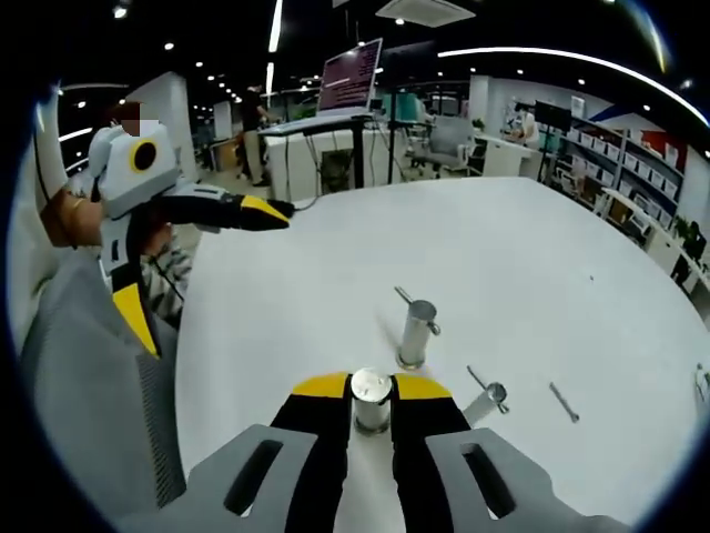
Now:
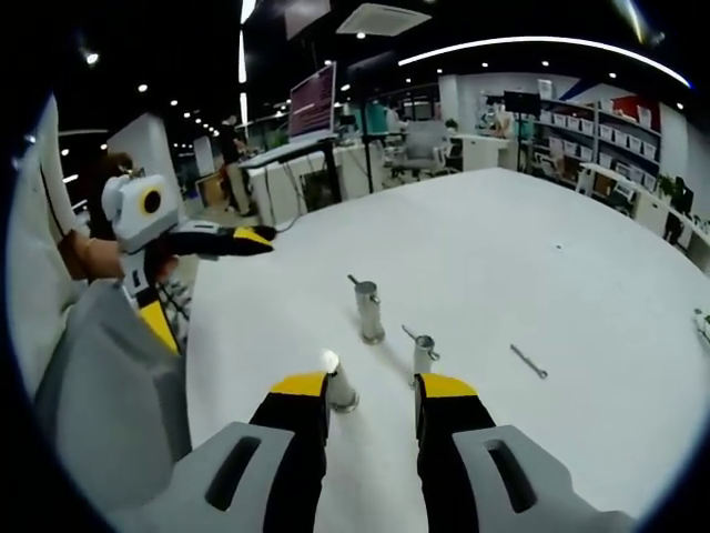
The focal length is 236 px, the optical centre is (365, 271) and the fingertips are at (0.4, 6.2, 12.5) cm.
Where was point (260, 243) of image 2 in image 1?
[272, 216]
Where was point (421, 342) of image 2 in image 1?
[491, 392]
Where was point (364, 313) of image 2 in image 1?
[409, 337]
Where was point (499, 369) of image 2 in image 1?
[536, 405]
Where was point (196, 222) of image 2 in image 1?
[198, 186]
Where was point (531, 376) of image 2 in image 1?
[565, 418]
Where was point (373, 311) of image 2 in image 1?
[421, 337]
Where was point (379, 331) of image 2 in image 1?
[421, 359]
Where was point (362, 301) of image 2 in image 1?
[413, 325]
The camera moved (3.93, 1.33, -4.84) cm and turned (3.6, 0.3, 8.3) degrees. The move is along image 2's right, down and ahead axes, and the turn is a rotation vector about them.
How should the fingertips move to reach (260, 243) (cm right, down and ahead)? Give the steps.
In image 1: (272, 216)
Lens distortion: too large to triangulate
Depth ~ 23.6 cm
Right of the camera ~ -11.5 cm
Down from the camera ~ -3.0 cm
Offset = (right, down, depth) - fingertips = (-11.5, -3.0, 23.6) - (0.4, 6.2, 12.5) = (-11.9, -9.2, 11.1) cm
If I closed now, would that point be between the fingertips? no
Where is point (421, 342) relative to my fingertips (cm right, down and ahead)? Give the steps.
In image 1: (491, 392)
Lens distortion: too large to triangulate
Depth ~ 14.6 cm
Right of the camera ~ 3.6 cm
Down from the camera ~ 4.6 cm
Offset = (right, down, depth) - fingertips = (3.6, 4.6, 14.6) - (0.4, 6.2, 12.5) = (3.2, -1.6, 2.1) cm
If I closed now, would that point be between the fingertips? no
